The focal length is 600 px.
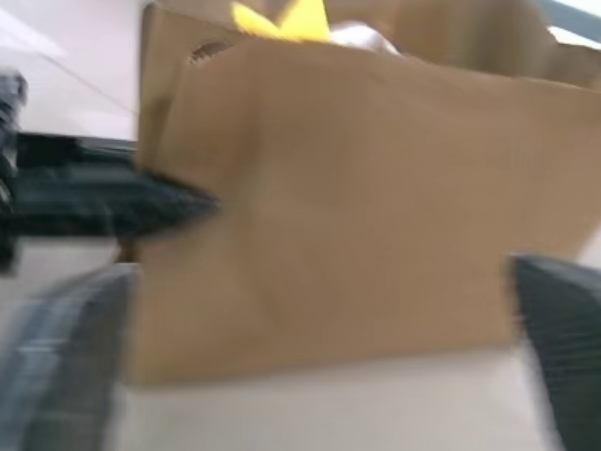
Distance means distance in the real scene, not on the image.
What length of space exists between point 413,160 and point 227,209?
2.65 inches

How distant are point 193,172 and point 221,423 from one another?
106 millimetres

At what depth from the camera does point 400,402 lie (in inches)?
10.45

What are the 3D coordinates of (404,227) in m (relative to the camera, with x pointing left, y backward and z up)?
(-0.039, -0.227, -0.001)

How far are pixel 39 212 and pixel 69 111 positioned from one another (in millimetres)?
220

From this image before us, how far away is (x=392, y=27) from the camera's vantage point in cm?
29.8

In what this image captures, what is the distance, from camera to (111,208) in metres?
0.188

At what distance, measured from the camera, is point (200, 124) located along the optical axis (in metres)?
0.187

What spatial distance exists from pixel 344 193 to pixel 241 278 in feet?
0.165

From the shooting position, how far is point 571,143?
0.231 meters

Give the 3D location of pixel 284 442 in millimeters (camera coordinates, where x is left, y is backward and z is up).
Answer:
(7, -239, -87)

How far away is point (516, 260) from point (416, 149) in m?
0.107

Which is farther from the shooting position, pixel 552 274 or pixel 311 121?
pixel 311 121

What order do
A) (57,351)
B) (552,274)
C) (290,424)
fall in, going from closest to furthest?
(57,351)
(552,274)
(290,424)

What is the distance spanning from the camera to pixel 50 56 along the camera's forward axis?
1.409ft

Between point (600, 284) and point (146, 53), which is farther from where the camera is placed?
point (146, 53)

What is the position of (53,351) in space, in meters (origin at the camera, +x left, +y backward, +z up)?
(0.028, -0.066, -0.014)

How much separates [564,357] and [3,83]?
220mm

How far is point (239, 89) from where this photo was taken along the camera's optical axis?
18.3cm

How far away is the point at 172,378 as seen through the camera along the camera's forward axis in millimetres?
241

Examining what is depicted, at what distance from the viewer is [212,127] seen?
189 millimetres

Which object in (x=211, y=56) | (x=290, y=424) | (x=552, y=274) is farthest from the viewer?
(x=290, y=424)

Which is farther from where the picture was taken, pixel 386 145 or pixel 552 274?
pixel 386 145
